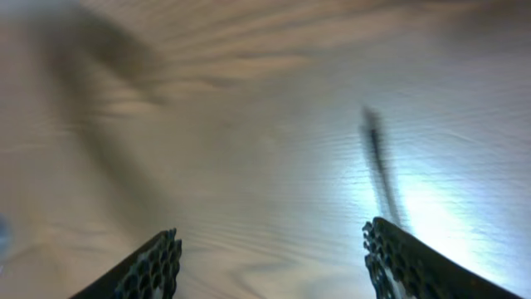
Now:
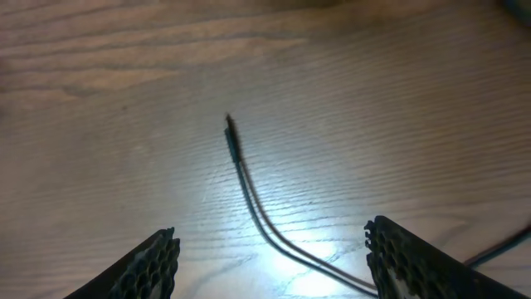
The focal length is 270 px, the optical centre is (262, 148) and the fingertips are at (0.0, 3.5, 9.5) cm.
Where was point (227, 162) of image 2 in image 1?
[359, 162]
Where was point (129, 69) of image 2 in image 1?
[261, 56]
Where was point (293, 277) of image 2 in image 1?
out of view
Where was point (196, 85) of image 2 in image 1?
[329, 71]
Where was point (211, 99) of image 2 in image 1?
[346, 87]
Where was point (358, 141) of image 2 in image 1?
out of view
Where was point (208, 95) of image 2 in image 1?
[342, 83]
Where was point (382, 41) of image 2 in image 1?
out of view
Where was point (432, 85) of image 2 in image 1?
out of view
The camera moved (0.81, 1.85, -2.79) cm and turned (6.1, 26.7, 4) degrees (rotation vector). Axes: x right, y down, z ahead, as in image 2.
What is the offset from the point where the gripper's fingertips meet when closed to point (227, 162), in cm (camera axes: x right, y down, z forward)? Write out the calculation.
Same point in image 1: (359, 162)
Lens distortion: small
Corrected for the turn = (359, 162) rotated by (-6.1, -26.7, -4) degrees = (231, 188)
Disparity in y = 188 − 162 = 26 px
Pixels from centre = 188 − 148 = 40 px
Depth = (focal length × move down − pixels from centre × move ahead) / disparity = (270 × 1.85 − 40 × (-2.79)) / 26 = (499.5 − (-111.6)) / 26 = 611.1 / 26 = 23.5 cm
Right of the camera = (x − centre x) × depth / focal length = (227 − 262) × 23.5 / 270 = -3.0 cm
Down from the camera = (y − centre y) × depth / focal length = (162 − 148) × 23.5 / 270 = 1.2 cm
Offset = (right, down, depth) − fingertips = (-3.0, 1.2, 23.5) − (0.0, 3.5, 9.5) = (-3.0, -2.3, 14.0) cm
Is that point where the fingertips would close? no
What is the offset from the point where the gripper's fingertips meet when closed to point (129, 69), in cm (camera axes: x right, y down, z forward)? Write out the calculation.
Same point in image 1: (261, 56)
Lens distortion: small
Corrected for the turn = (261, 56) rotated by (-6.1, -26.7, -4) degrees = (121, 83)
Disparity in y = 83 − 69 = 14 px
Pixels from centre = 83 − 148 = -65 px
Depth = (focal length × move down − pixels from centre × move ahead) / disparity = (270 × 1.85 − (-65) × (-2.79)) / 14 = (499.5 − 181.35) / 14 = 318.15 / 14 = 22.7 cm
Right of the camera ≈ -11.3 cm
Down from the camera ≈ -6.7 cm
Offset = (right, down, depth) − fingertips = (-11.3, -6.7, 22.7) − (0.0, 3.5, 9.5) = (-11.3, -10.2, 13.2) cm
Is that point where the fingertips would close? no
